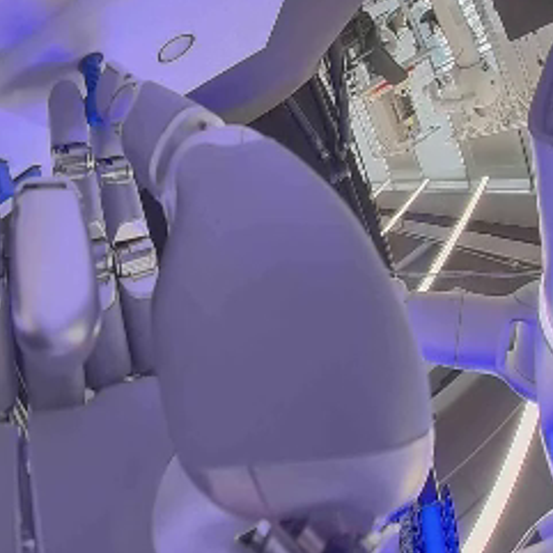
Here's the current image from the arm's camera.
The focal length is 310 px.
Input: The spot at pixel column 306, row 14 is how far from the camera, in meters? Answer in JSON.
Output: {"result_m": 0.226}
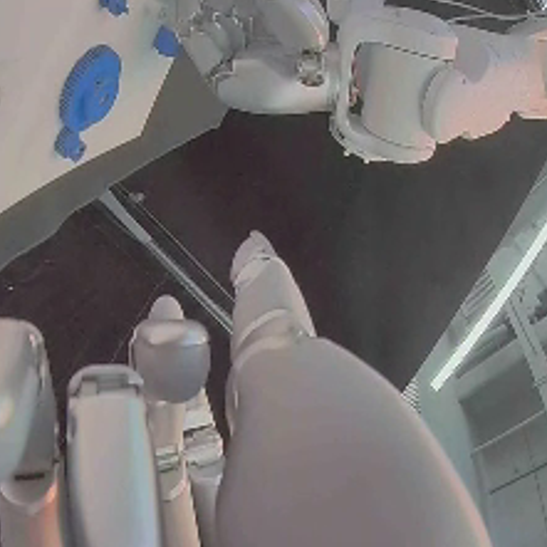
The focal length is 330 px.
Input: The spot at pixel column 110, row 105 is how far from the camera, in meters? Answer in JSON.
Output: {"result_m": 0.261}
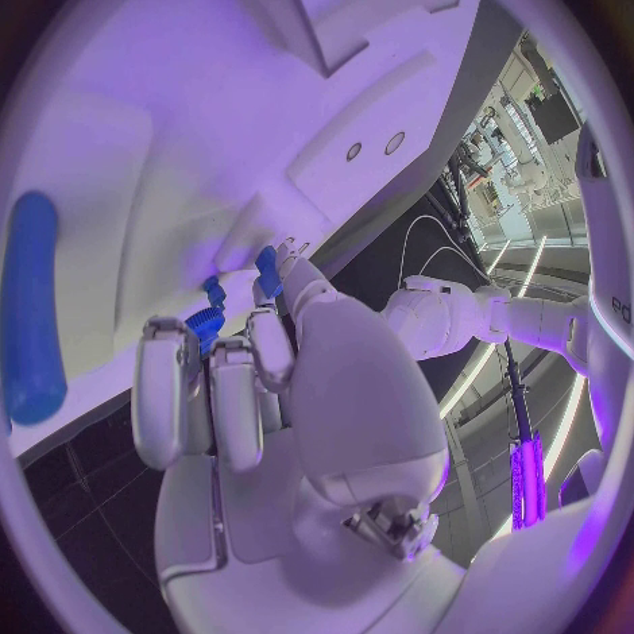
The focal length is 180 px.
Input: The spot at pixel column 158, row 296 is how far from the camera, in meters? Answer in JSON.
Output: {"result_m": 0.088}
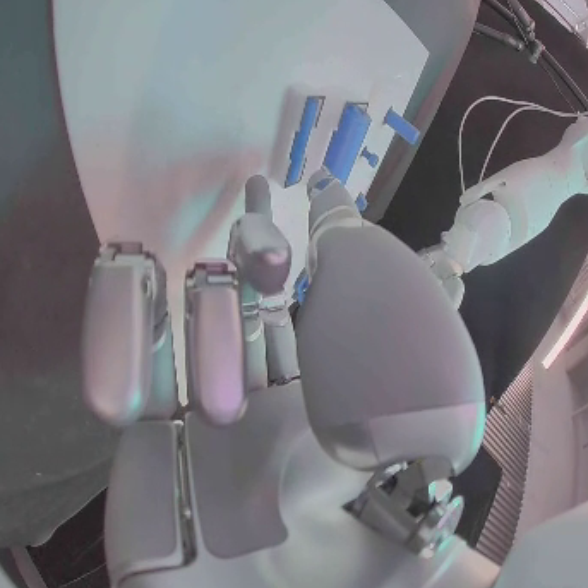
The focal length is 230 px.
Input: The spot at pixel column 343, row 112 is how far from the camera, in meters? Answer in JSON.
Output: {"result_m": 0.135}
